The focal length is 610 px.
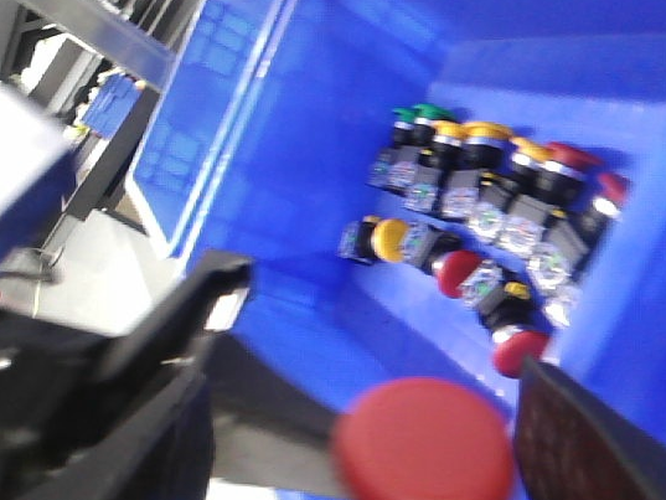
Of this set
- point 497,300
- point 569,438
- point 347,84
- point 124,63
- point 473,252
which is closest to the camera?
point 569,438

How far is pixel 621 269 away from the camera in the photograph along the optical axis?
168 mm

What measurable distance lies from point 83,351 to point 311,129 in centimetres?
41.3

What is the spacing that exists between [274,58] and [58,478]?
47.8 cm

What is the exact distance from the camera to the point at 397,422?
0.12m

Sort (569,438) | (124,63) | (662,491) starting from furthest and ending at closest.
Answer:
1. (124,63)
2. (569,438)
3. (662,491)

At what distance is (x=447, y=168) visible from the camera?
18.41 inches

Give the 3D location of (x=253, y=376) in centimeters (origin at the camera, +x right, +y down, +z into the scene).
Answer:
(-2.1, 3.3, 16.0)

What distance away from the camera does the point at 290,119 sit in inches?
21.16

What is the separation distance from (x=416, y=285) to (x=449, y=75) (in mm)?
198

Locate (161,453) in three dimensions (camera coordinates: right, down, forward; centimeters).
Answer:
(-2.6, 3.0, 9.3)

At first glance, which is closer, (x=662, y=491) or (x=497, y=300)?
(x=662, y=491)

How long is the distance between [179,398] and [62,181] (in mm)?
67

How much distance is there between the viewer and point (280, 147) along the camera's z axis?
0.54 metres

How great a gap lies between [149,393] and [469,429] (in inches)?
3.39

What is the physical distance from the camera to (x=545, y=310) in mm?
360

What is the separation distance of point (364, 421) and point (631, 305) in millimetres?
90

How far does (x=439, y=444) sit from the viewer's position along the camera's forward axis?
0.394 feet

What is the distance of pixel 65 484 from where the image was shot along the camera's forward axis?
0.261 feet

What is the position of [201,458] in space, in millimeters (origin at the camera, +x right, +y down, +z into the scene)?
(-24, 37, 111)

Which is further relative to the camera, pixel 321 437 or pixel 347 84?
pixel 347 84

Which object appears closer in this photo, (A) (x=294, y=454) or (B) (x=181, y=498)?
(B) (x=181, y=498)

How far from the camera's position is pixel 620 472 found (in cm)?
7.6
